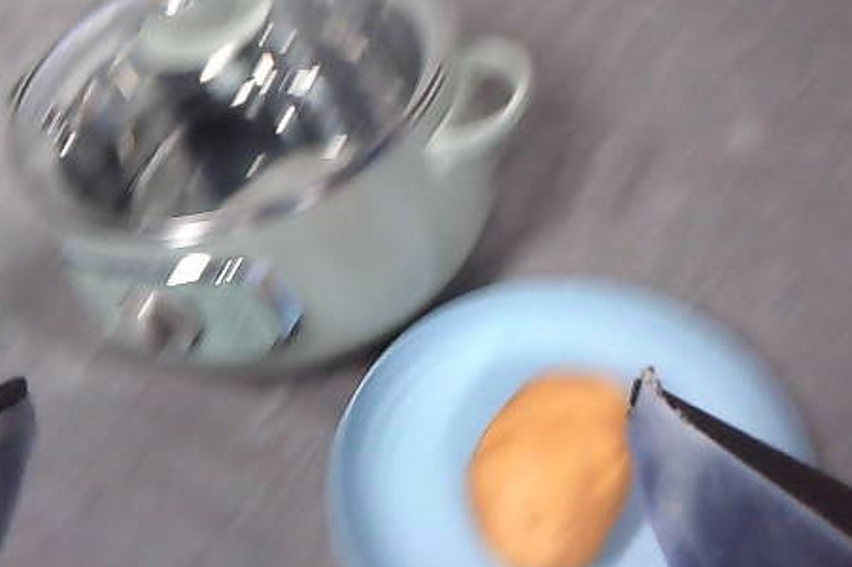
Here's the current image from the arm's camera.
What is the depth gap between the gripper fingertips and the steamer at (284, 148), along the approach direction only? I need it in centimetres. 41 cm.
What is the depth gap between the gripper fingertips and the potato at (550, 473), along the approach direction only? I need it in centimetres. 16 cm.
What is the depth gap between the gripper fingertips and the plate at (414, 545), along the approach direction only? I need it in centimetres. 19 cm.
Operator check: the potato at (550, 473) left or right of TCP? Right.
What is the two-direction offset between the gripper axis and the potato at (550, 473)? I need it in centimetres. Right by 9 cm / down by 14 cm.
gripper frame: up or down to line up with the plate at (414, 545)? Down.
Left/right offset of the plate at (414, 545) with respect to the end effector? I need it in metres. Right by 0.04 m.
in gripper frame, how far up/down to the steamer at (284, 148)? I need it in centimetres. Down by 7 cm.
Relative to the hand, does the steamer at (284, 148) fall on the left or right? Left.
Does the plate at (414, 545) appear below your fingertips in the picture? Yes.
